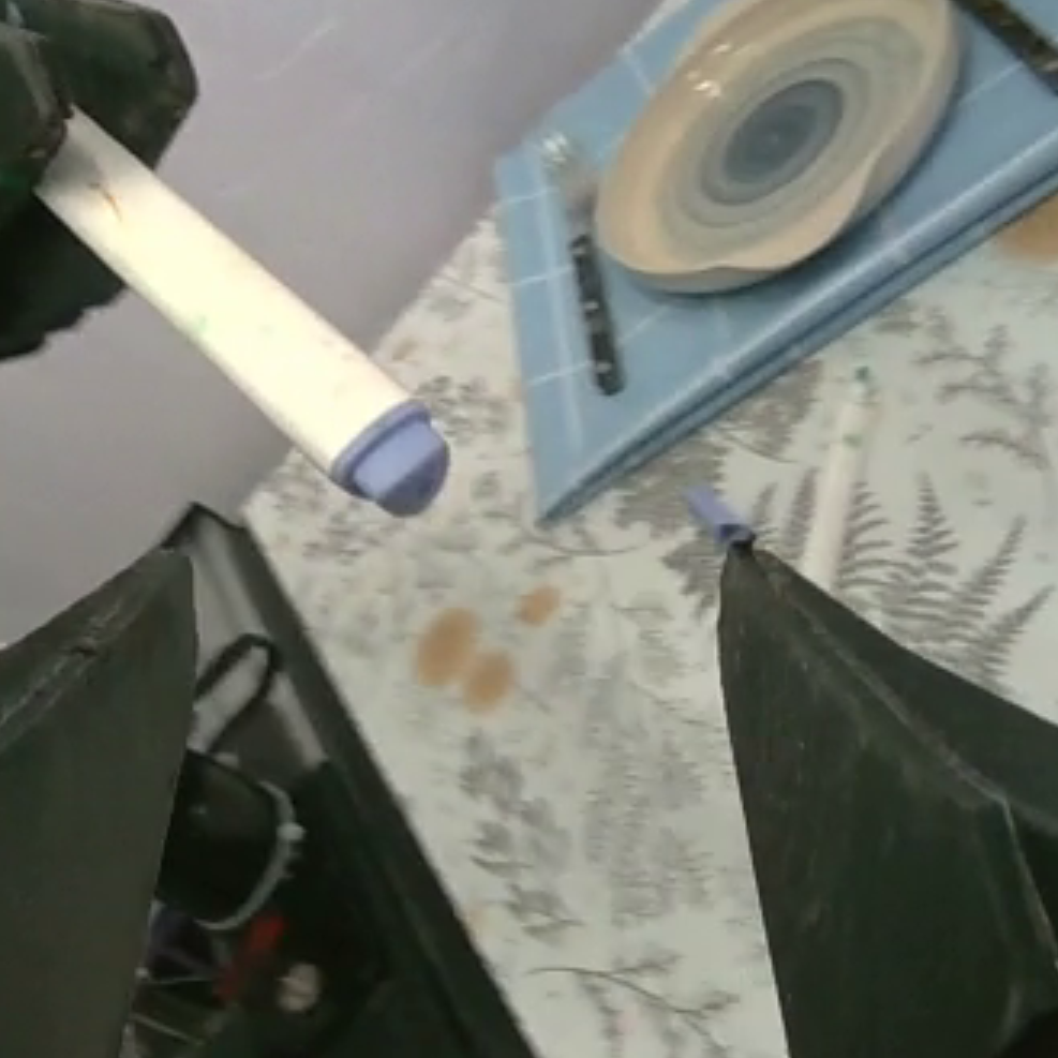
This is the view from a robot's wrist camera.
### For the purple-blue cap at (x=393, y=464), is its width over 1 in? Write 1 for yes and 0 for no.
0

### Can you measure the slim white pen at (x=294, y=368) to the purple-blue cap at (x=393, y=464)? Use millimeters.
18 mm

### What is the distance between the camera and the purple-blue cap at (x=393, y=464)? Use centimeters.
14.9 cm

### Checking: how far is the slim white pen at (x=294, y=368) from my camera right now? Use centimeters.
15.4 cm

